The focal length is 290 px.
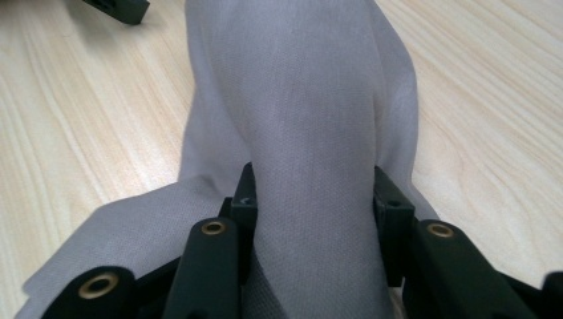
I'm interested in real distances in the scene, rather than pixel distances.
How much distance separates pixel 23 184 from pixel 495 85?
0.285 m

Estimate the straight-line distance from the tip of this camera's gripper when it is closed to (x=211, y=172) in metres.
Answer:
0.062

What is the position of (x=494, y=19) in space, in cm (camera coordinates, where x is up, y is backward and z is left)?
(9.5, -19.2, -14.4)

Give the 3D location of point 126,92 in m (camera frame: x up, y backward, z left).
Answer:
(0.045, -0.188, 0.101)

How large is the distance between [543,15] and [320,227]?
0.758 ft

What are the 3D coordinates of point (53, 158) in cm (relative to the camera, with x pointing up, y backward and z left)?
(0.1, -17.2, 13.6)

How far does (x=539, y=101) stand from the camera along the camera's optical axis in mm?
165

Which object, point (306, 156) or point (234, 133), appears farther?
point (234, 133)

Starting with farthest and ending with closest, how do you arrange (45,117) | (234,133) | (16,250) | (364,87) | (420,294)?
(45,117) → (16,250) → (234,133) → (364,87) → (420,294)

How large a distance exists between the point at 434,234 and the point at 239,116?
6.8cm

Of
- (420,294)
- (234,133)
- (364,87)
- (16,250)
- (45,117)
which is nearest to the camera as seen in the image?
(420,294)

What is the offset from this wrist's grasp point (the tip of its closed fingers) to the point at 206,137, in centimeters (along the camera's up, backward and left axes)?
(2.0, -4.2, 4.9)

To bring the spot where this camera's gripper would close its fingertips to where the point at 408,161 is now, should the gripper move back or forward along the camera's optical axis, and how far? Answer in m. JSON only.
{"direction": "forward", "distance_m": 0.031}

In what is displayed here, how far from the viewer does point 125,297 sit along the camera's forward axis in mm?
53

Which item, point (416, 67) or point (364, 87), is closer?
point (364, 87)

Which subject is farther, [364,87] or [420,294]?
[364,87]

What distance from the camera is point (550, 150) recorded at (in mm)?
153

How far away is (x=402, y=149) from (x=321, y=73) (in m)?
0.076

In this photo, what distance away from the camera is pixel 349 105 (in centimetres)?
8.9

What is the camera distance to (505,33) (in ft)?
0.612

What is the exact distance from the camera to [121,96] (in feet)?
0.614

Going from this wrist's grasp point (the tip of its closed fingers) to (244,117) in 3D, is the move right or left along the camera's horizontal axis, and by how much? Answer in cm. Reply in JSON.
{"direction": "left", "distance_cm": 2.0}

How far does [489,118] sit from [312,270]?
153 mm

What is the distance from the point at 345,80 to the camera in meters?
0.091

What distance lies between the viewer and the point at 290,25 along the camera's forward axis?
0.307 feet

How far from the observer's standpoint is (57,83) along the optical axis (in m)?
0.195

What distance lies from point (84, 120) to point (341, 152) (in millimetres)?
174
